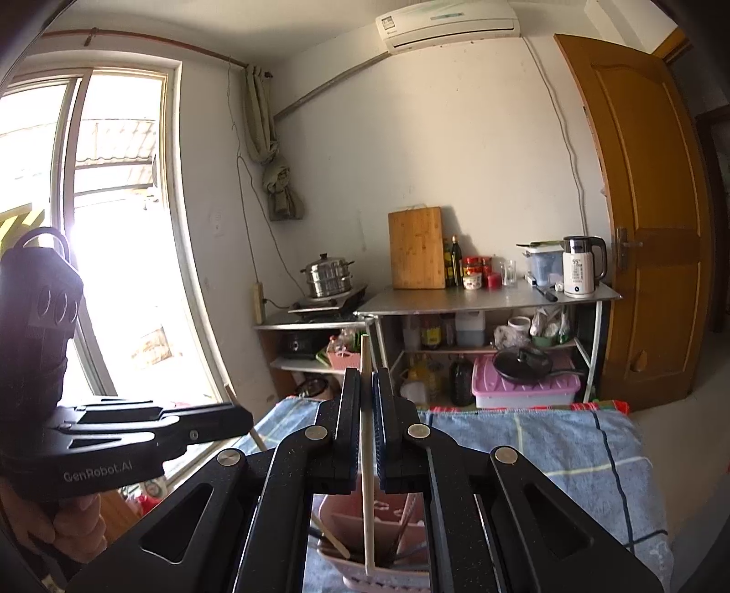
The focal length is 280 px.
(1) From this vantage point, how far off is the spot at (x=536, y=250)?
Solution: ~1.09 meters.
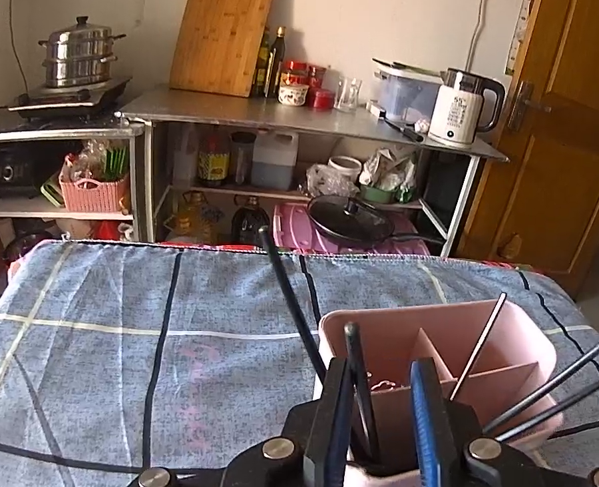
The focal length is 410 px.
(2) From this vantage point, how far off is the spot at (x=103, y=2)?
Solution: ~1.24 meters.
